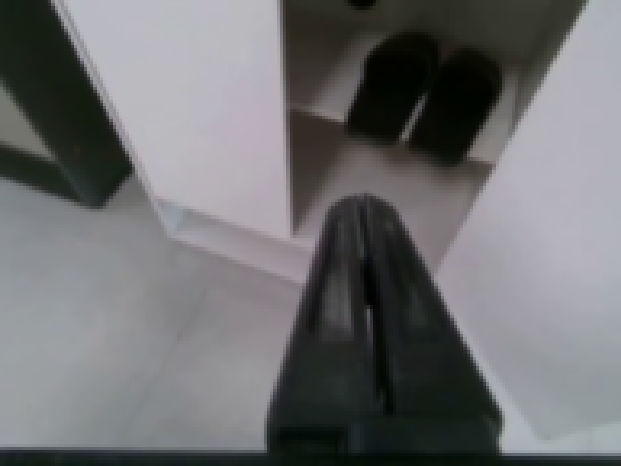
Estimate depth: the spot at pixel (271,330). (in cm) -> 74.7
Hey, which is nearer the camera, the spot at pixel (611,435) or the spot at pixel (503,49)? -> spot at pixel (503,49)
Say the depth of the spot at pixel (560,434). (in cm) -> 59.9
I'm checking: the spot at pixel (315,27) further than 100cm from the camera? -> no
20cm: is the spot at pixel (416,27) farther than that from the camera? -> yes
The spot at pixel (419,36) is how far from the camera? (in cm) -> 54.3
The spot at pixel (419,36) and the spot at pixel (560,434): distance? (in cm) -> 59.6
